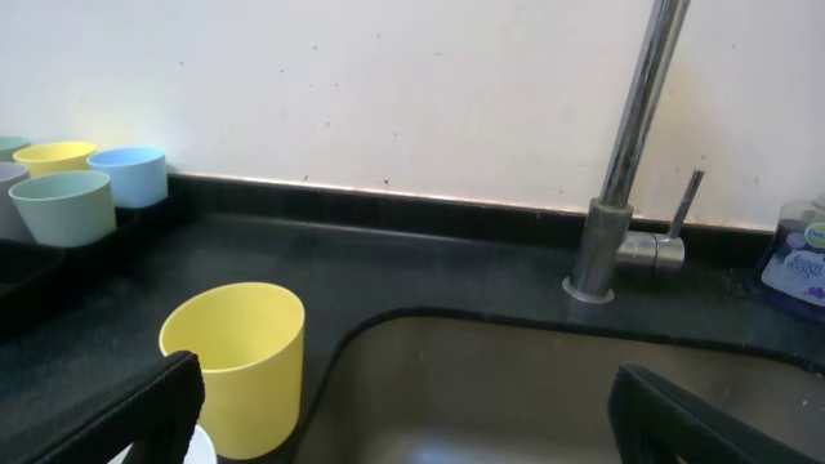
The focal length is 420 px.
Distance from the fingertips to the yellow cup at pixel (239, 324): 20 cm.
Along the gripper's pointing direction, the faucet at pixel (614, 245) lies ahead of the fingertips by 26 cm.
Compared with the fingertips, the faucet at pixel (614, 245) sits off to the side by 18 cm right.
